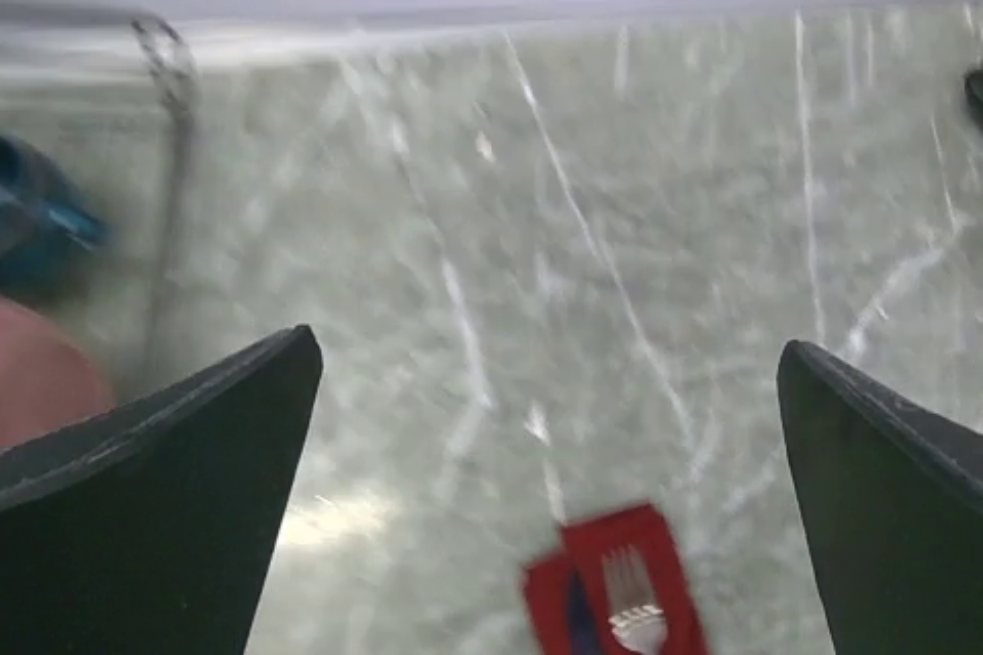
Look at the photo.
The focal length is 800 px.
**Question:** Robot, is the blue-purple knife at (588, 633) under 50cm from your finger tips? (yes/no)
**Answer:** Yes.

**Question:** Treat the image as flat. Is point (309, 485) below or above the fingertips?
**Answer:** Below.

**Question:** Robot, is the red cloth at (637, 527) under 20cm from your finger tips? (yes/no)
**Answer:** No.

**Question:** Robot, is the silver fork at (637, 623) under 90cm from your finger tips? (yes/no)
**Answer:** Yes.

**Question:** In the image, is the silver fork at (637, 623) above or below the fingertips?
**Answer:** Below.

